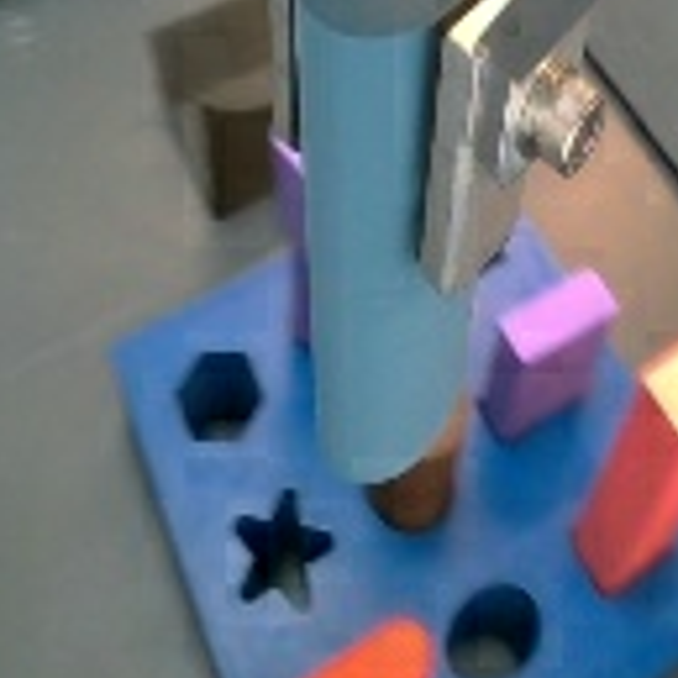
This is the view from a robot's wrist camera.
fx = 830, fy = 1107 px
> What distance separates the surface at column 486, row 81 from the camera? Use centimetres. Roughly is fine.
11 cm
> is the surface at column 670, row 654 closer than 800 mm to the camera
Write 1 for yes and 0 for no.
1
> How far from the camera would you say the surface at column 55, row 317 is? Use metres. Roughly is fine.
0.48 m
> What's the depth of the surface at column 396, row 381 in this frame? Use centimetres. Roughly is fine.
17 cm
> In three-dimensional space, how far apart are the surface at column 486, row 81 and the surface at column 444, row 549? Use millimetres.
281 mm
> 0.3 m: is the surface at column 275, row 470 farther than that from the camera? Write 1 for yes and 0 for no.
1
